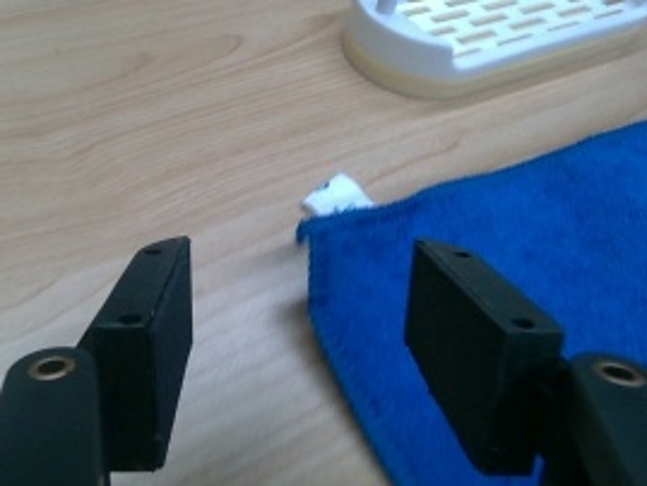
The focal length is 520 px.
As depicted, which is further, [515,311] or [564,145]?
[564,145]

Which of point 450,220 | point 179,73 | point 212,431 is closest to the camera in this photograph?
point 212,431

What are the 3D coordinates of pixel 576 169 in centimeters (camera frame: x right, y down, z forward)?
(9.4, -2.8, 21.1)

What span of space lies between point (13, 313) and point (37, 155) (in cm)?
6.3

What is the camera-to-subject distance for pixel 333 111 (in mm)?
213

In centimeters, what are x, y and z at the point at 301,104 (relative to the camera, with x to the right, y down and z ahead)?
(-0.9, -5.6, 21.2)

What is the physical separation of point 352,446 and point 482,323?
2.75 inches

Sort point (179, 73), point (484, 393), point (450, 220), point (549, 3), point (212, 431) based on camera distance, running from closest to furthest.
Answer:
point (484, 393) → point (212, 431) → point (450, 220) → point (179, 73) → point (549, 3)

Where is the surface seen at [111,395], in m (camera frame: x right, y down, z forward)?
(-0.030, 0.022, 0.071)

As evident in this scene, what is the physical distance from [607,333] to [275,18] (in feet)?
0.620

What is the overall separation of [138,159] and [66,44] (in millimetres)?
77

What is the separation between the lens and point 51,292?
142 mm

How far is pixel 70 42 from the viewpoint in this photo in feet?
0.691

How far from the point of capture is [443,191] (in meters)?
0.185

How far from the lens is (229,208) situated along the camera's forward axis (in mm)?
174

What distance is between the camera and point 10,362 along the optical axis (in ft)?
0.418

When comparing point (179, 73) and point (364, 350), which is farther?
point (179, 73)

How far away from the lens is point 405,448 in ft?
0.440

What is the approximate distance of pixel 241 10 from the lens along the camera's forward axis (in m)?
0.247

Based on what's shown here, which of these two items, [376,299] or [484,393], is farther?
[376,299]

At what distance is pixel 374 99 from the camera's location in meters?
0.223

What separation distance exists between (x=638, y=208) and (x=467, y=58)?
0.085 meters

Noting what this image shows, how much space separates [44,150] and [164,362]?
131mm
